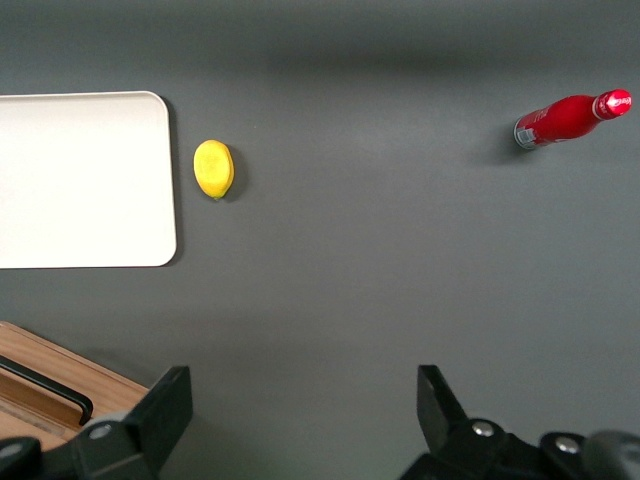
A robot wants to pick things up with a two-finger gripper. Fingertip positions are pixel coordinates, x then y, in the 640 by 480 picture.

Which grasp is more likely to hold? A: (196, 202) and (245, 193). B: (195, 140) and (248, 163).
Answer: B

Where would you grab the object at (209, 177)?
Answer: [[192, 175], [243, 158]]

